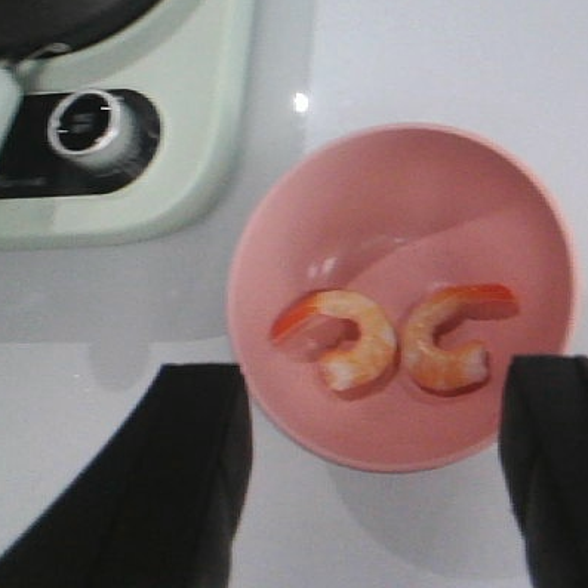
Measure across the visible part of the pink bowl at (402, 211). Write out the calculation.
Actual span ≈ 13.4 cm
Edge pixels: (289, 433), (507, 154)
Span in pixels = √((507 − 289)² + (433 − 154)²) = 354 px
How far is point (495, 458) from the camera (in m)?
0.304
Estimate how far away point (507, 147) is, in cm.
34.7
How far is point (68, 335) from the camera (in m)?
0.364
